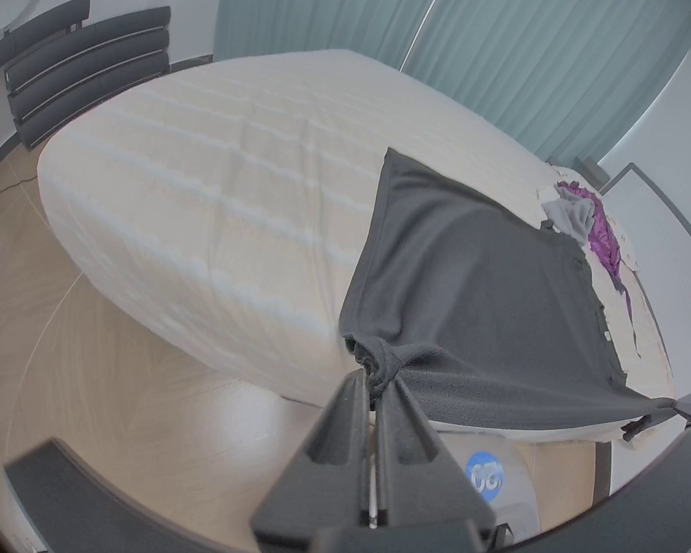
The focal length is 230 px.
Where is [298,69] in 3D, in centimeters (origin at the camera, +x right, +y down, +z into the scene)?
(-15.5, -59.5, 51.6)

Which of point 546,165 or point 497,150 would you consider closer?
point 497,150

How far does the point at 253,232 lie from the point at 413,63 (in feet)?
5.783

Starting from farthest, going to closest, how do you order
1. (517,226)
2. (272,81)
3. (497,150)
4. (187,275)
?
(497,150) → (272,81) → (517,226) → (187,275)

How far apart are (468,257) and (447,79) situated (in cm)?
167.1

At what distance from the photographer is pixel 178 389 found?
451 mm

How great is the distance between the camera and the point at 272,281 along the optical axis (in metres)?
0.200

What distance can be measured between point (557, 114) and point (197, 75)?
2105 millimetres

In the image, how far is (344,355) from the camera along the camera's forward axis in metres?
0.204

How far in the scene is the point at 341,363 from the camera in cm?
21.6

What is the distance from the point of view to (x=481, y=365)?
19.4cm

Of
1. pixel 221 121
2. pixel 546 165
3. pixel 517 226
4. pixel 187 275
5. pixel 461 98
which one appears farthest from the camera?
pixel 461 98

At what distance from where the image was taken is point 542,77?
85.3 centimetres

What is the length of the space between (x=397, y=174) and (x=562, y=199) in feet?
1.948

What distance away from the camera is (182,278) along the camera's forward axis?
0.193 metres

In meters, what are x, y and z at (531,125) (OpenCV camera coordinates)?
(1.357, -1.114, 1.146)

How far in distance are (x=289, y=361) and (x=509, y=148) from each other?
1209 mm

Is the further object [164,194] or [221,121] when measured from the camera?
[221,121]

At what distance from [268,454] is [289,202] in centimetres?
53.9

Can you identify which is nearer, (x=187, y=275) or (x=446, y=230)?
(x=187, y=275)

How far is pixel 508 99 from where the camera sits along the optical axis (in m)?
1.083

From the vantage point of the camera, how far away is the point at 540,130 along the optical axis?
1145 millimetres

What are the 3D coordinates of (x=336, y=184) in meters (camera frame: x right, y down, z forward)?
(-0.014, -0.117, 0.282)
